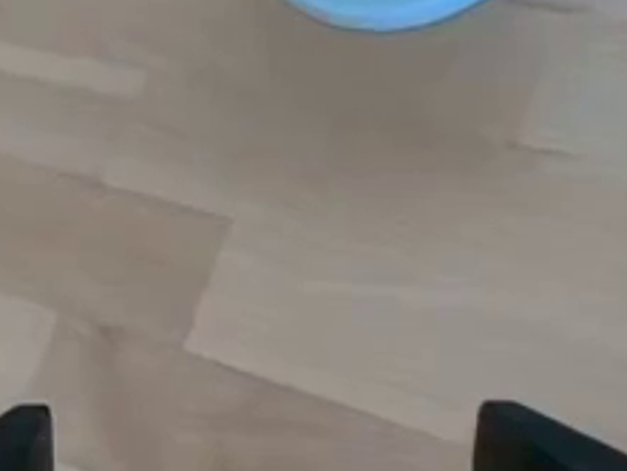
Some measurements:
In this picture, how far from the camera is the surface at <429, 370>? I need it in mm.
Answer:
277 millimeters
Tell me the distance between the camera and the surface at <401, 18>. I need it in mm.
Answer:
316 millimeters
Along the viewing direction, how far away is the surface at <421, 219>? I need it in mm.
Answer:
294 millimeters
